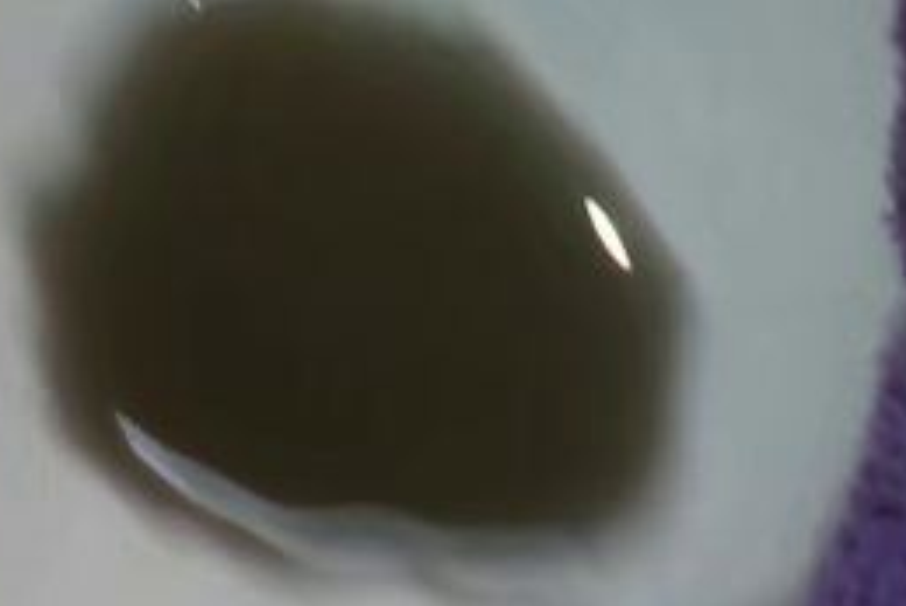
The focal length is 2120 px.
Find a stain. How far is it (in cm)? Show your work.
Location: (323, 257)
Edge pixels: (36, 285), (657, 237)
Span in the image = sqrt((657 - 36)^2 + (285 - 237)^2) = 623 px
Actual span ≈ 4.0 cm
Distance from the camera = focal length * actual span / span in the image = 2120 * 4.0 / 623 = 13.6 cm
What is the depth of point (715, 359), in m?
0.132
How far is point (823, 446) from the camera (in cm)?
13.2
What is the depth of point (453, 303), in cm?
13.4
